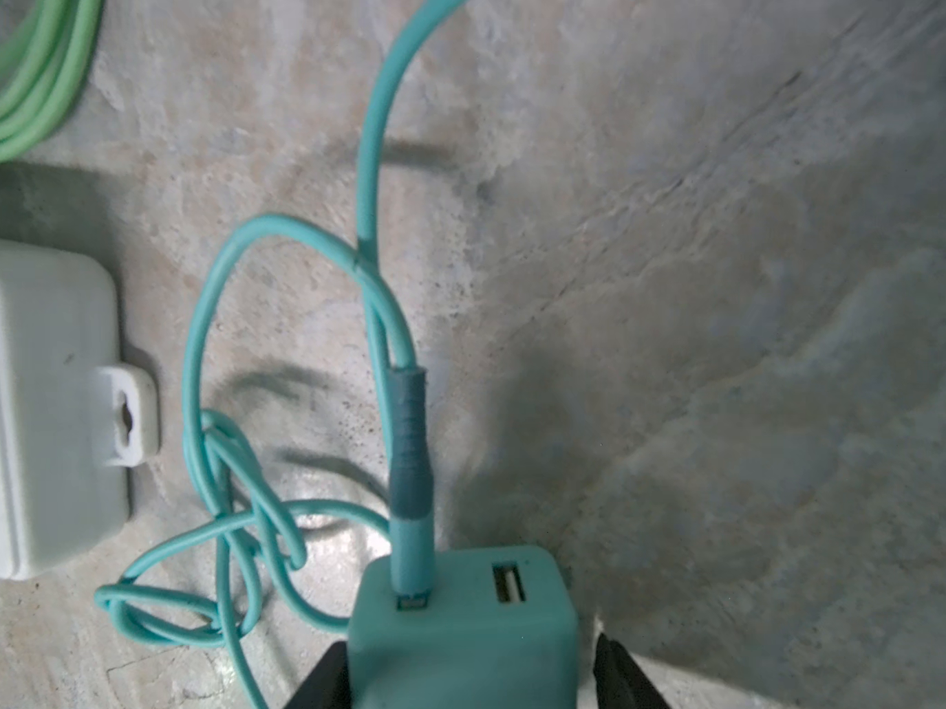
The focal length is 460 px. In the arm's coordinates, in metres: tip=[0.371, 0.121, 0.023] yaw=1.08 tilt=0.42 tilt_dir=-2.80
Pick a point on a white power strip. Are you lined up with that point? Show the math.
White power strip: at (29, 395)
Where the gripper would land: (467, 666)
Offset right in the image: about -0.106 m
Offset up in the image: about 0.049 m
Image right, in the arm's axes = (cos(yaw), sin(yaw)) = (cos(1.08), sin(1.08)) = (0.471, 0.882)
Image up, in the arm's axes = (-sin(yaw), cos(yaw)) = (-0.882, 0.471)
Move = offset right * image right + offset up * image up = -0.106 * (0.471, 0.882) + 0.049 * (-0.882, 0.471) = (-0.093, -0.070) m
New position = tip + move = (0.371, 0.121) + (-0.093, -0.070) = (0.278, 0.051) m
Length of the move = sqrt((-0.093)^2 + (-0.070)^2) = 0.116 m
Lined up (within 0.02 m)? 0.116 >= 0.02, so no
